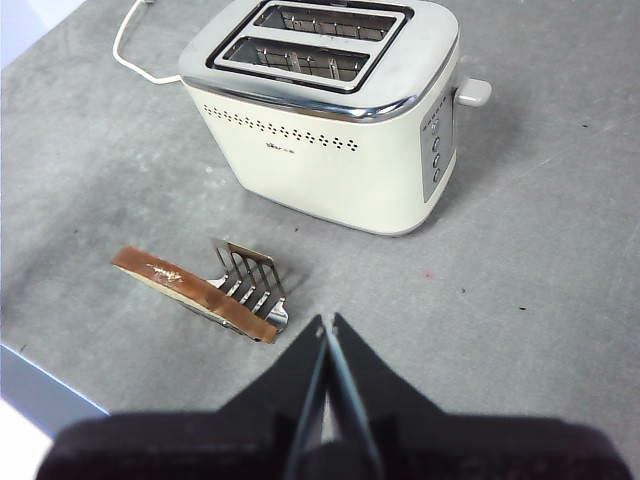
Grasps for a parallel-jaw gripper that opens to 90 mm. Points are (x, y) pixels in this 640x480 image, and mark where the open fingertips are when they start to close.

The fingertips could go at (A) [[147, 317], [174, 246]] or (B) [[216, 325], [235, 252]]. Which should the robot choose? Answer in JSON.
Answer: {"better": "A", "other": "slips"}

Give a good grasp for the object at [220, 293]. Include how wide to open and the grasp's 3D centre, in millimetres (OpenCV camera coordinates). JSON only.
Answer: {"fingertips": [[170, 314], [188, 262]], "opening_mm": 45, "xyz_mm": [-114, 37, 347]}

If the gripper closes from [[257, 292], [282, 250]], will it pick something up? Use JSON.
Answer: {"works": true}

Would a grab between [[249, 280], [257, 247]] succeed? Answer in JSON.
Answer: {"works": true}

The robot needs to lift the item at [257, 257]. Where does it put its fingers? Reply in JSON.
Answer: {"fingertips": [[239, 282], [266, 246]]}

